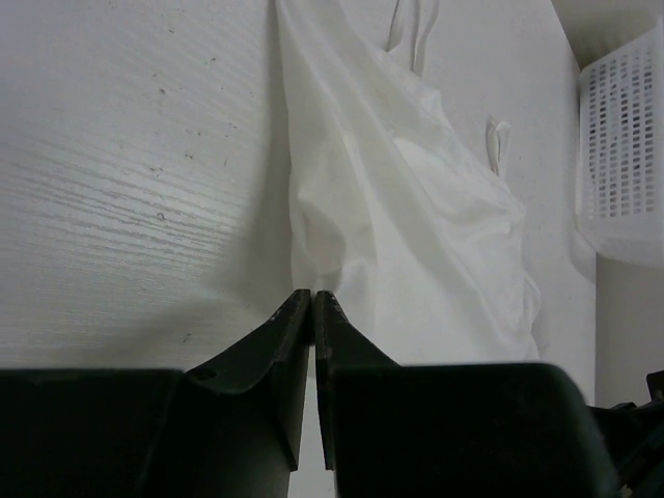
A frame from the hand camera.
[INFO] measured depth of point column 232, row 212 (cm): 16.7
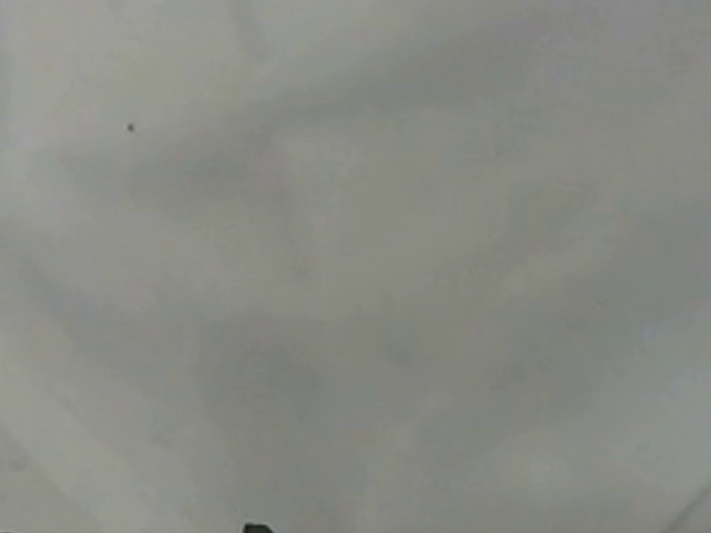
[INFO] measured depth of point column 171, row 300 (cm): 21.4
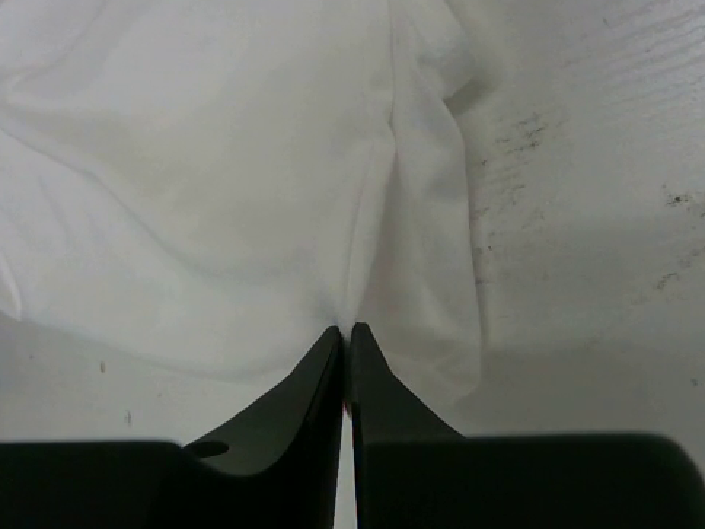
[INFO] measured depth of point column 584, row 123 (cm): 13.0
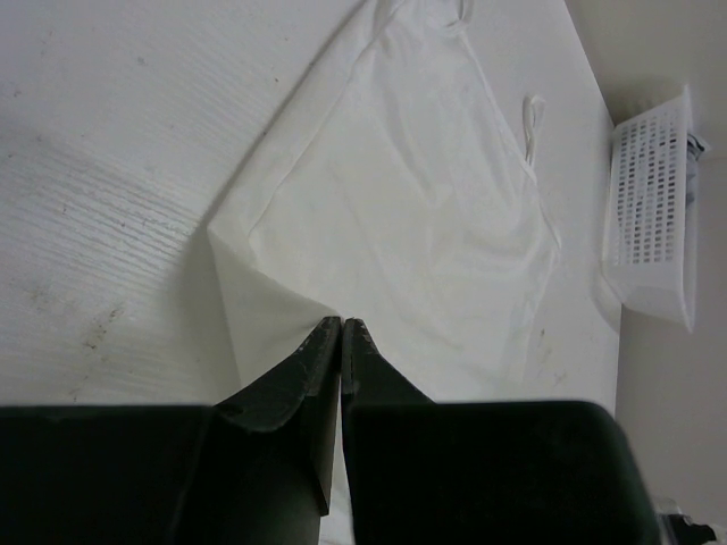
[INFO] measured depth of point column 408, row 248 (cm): 30.3
